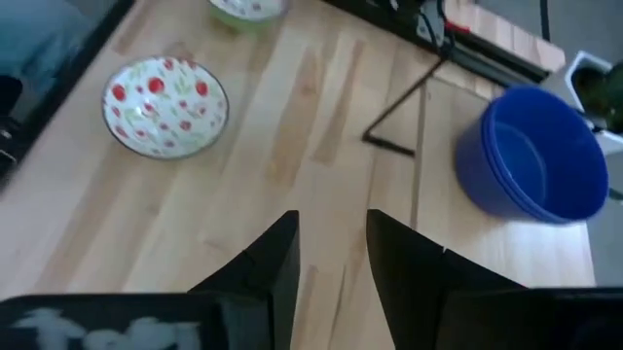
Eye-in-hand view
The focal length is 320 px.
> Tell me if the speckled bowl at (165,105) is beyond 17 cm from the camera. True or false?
true
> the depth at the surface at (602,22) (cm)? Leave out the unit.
226.2
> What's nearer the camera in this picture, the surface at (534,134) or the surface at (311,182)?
surface at (534,134)
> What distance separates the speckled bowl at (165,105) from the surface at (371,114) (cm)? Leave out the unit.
28.0
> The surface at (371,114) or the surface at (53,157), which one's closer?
surface at (53,157)
